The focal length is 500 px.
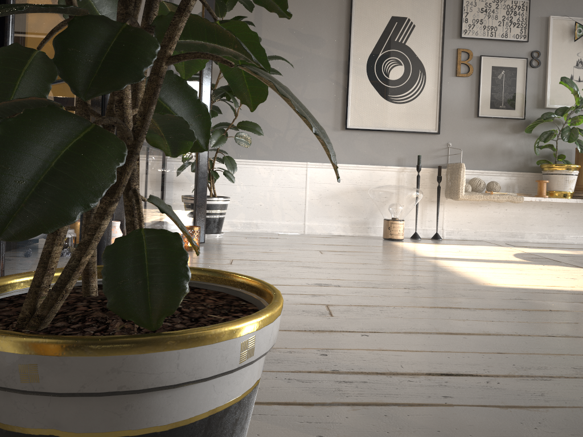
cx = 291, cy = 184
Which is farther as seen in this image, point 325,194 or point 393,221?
point 325,194

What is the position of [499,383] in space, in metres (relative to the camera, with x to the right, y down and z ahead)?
(0.46, 0.44, 1.12)

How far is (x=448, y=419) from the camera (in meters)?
0.94

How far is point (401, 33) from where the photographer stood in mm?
4244

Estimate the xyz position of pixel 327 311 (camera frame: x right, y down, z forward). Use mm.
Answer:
(119, 427, 1686)

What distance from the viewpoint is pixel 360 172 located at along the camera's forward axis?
4253mm

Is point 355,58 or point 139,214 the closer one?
point 139,214

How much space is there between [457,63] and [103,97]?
12.4ft

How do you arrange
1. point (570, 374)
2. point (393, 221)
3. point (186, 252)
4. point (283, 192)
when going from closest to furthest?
point (186, 252) → point (570, 374) → point (393, 221) → point (283, 192)

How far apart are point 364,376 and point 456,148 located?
10.9 ft

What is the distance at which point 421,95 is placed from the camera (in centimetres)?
426

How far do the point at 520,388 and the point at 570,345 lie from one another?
0.44 meters

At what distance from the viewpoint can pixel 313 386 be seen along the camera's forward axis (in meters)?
1.06

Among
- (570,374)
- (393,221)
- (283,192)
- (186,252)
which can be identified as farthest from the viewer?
(283,192)

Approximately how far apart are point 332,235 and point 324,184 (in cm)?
44

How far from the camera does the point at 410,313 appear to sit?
5.61 feet

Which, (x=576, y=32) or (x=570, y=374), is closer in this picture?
(x=570, y=374)

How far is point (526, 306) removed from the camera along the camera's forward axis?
1862 millimetres

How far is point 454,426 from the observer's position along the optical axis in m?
0.91

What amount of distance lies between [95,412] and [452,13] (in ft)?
14.7

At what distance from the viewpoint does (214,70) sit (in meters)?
4.17

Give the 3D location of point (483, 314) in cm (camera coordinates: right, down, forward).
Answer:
(66, 45, 173)

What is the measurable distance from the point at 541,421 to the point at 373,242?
9.26 feet
